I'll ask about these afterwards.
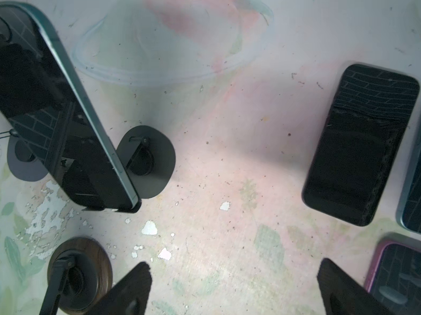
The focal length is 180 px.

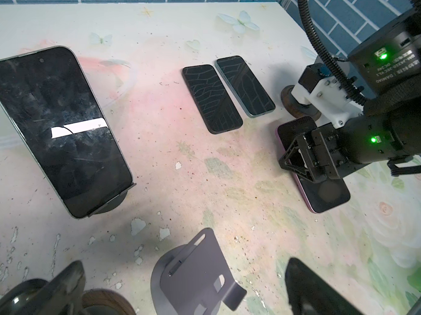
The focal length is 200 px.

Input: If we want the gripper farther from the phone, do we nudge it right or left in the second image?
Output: right
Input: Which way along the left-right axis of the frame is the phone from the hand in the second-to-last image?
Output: right
